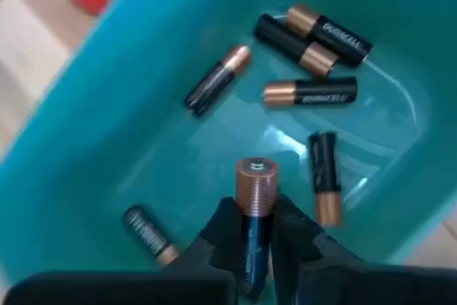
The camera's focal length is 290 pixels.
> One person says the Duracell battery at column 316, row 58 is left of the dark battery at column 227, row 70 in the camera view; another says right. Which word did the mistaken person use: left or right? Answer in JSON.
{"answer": "left"}
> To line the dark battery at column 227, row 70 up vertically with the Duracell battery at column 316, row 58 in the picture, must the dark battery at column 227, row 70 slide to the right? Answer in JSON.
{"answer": "yes"}
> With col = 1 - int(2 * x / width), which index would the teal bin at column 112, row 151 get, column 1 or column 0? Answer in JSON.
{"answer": "column 1"}
